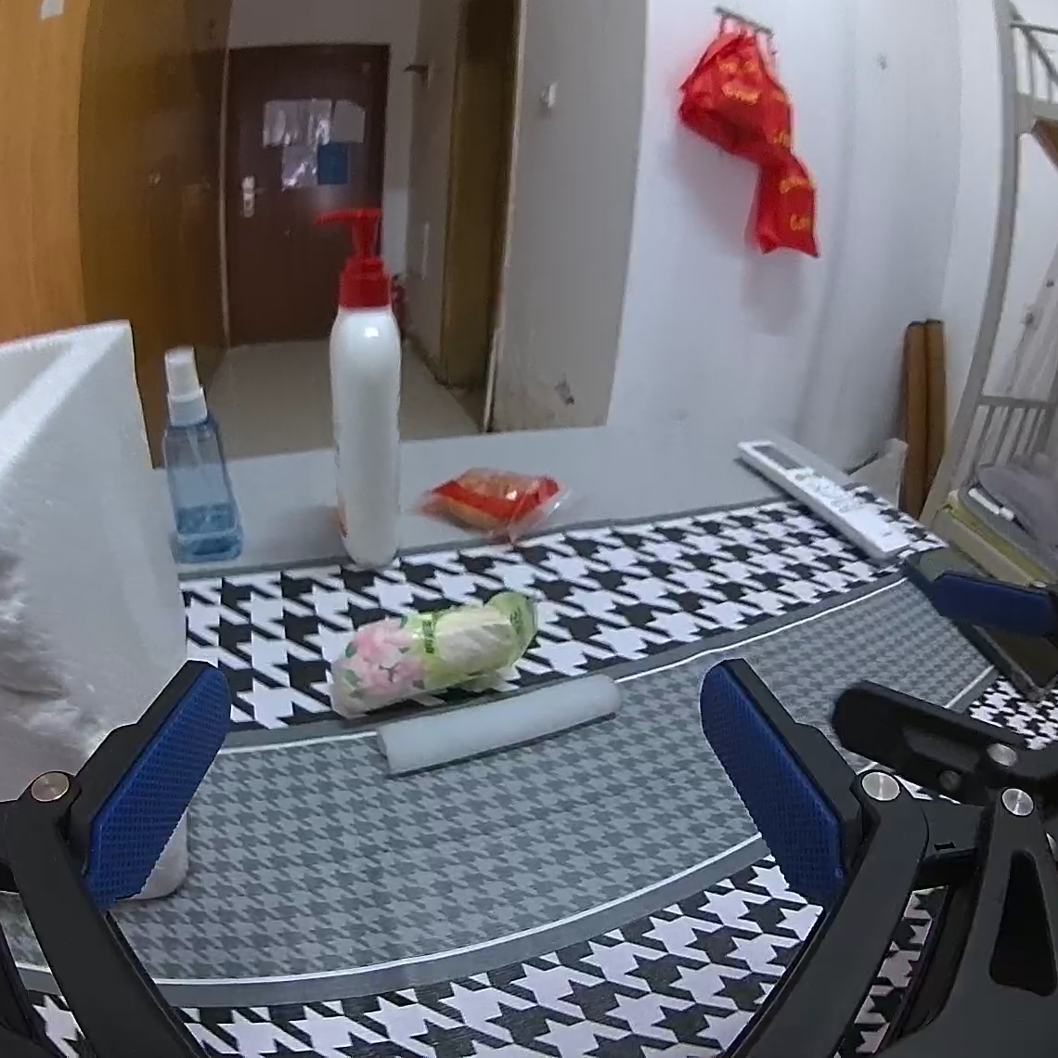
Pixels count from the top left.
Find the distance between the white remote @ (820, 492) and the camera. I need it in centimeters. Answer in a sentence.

From the viewpoint of this photo, the white remote @ (820, 492) is 41.0 cm away.

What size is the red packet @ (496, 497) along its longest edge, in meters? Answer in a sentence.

The length of the red packet @ (496, 497) is about 0.082 m.

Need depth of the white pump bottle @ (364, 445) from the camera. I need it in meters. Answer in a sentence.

In this image, the depth of the white pump bottle @ (364, 445) is roughly 0.295 m.

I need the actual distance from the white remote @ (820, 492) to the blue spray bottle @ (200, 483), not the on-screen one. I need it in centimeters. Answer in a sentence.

The direct distance between the white remote @ (820, 492) and the blue spray bottle @ (200, 483) works out to 46.1 cm.

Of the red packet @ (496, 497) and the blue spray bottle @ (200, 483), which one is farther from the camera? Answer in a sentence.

Ranking the blue spray bottle @ (200, 483) and the red packet @ (496, 497) by depth, the farther comes out as the red packet.

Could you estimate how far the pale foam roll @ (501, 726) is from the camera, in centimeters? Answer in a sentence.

The pale foam roll @ (501, 726) appears at a camera distance of 22.7 cm.

